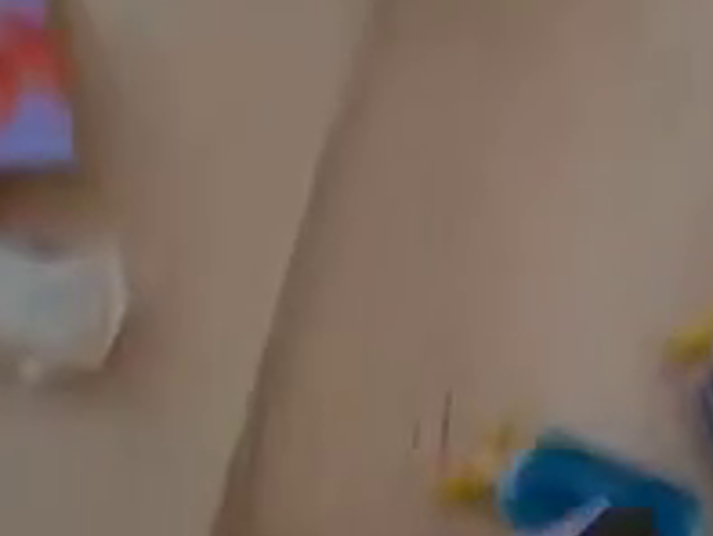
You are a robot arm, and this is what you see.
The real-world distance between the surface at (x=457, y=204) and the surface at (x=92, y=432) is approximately 6.9 cm.
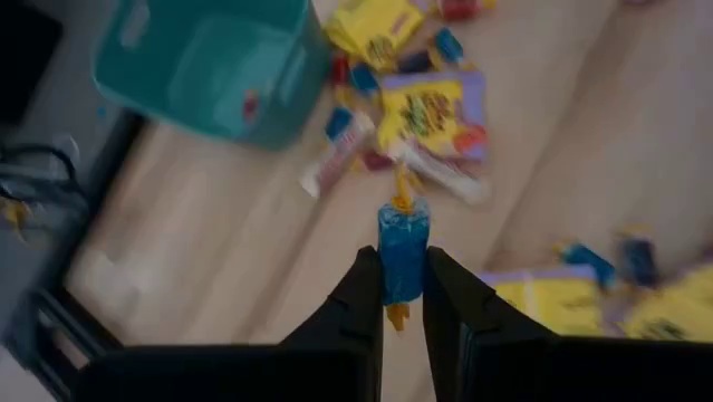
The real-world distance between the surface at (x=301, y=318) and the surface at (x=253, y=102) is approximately 20.8 cm.
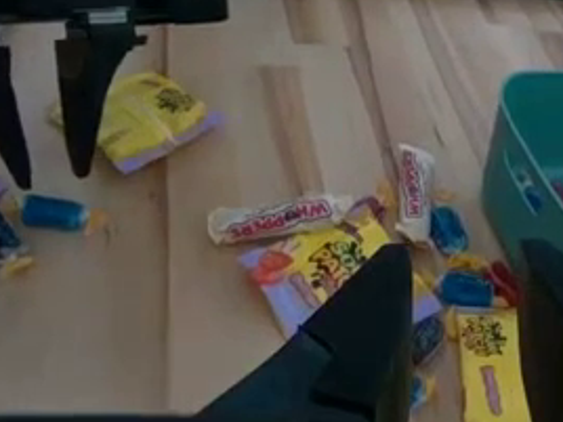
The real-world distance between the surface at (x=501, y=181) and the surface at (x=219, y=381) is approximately 19.0 cm.
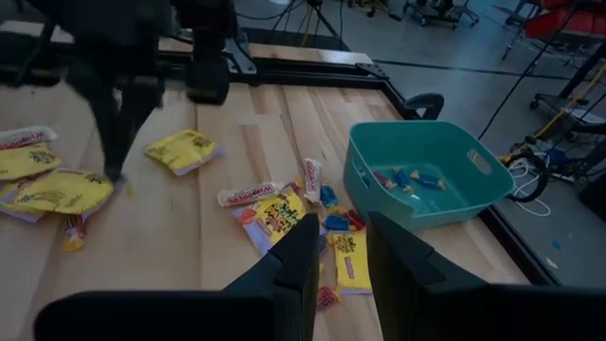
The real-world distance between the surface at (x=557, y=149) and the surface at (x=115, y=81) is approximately 290.7 cm.
